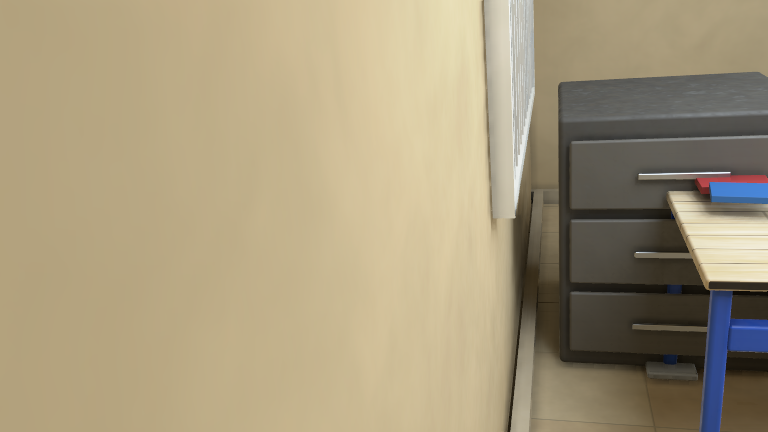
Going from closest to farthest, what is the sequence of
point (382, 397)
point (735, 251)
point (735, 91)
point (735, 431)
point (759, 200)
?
point (382, 397), point (735, 251), point (759, 200), point (735, 431), point (735, 91)

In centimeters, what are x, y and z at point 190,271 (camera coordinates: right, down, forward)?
(-9.8, 2.8, 34.5)

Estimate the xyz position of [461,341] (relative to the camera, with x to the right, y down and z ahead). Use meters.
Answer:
(0.148, 0.240, 1.296)

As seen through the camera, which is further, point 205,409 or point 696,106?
point 696,106

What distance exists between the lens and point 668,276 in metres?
2.510

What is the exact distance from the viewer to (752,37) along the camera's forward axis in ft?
12.974

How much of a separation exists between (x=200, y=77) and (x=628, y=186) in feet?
7.505

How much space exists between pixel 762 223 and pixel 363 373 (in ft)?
6.026

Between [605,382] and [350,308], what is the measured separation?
89.69 inches

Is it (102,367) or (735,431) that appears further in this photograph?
(735,431)

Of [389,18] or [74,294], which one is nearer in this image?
[74,294]

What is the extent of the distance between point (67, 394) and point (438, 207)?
2.715 ft

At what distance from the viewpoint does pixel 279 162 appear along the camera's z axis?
45.6cm

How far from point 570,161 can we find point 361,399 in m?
1.970

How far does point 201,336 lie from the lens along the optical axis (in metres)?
0.355

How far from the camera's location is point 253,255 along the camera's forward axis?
416mm

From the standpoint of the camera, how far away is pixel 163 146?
0.322 meters

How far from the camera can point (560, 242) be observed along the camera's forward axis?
8.527 feet

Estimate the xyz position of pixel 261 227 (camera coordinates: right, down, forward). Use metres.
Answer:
(-0.077, 0.007, 0.428)

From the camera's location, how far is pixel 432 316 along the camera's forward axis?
1.001 m

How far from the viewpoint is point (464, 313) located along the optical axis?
1339 millimetres

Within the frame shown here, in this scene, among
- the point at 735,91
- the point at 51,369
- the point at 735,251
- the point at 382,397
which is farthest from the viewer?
the point at 735,91

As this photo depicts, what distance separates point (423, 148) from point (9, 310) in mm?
743
